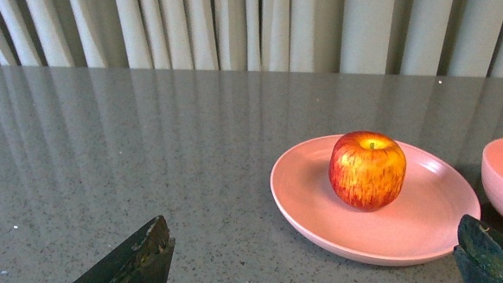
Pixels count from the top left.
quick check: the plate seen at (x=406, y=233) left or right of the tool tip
right
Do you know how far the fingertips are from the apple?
around 21.1 cm
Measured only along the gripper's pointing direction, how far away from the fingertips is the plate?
around 15.2 cm
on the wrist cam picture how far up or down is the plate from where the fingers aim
down by 15.2 cm
